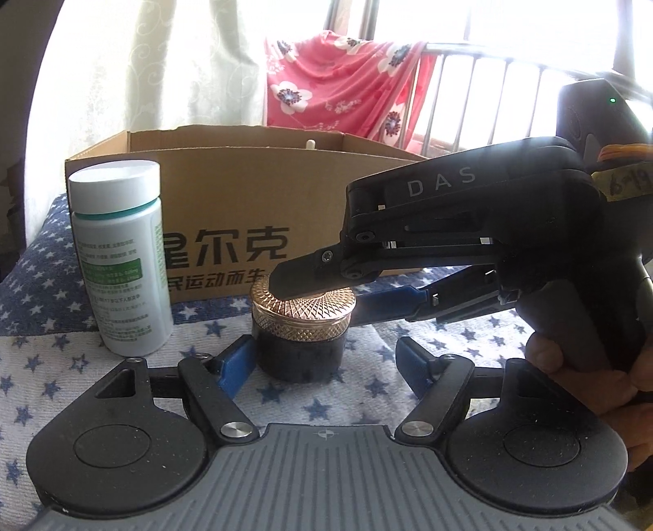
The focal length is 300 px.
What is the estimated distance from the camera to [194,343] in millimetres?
162

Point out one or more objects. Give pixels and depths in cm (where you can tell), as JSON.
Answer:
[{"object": "upright white pill bottle", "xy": [120, 257], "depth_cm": 11.3}, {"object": "small dark jar", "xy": [299, 326], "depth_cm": 12.8}, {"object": "star-print towel", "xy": [61, 360]}, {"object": "cardboard box", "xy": [253, 196], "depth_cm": 17.7}]

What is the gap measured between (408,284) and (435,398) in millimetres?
192

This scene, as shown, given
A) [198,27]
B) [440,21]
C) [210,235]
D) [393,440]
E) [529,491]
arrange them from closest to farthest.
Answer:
[529,491] → [393,440] → [210,235] → [198,27] → [440,21]

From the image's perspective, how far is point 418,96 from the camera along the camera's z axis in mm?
1106

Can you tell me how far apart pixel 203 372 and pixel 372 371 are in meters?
0.100

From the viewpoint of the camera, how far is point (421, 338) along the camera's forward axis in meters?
0.192

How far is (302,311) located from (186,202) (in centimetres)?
9.4

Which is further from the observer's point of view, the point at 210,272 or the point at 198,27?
the point at 198,27

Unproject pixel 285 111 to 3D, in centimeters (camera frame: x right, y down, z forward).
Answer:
(-19.3, -75.3, 131.1)

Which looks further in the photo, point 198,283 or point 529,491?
point 198,283

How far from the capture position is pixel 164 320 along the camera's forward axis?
0.150 m

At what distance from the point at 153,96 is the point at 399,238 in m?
0.923

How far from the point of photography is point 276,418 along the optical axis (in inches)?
4.99

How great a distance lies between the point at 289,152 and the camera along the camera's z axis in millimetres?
172

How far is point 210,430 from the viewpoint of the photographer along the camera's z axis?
0.063 metres

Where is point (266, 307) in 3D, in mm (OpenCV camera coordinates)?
(-26, 16, 133)

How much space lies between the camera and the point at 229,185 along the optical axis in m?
0.166
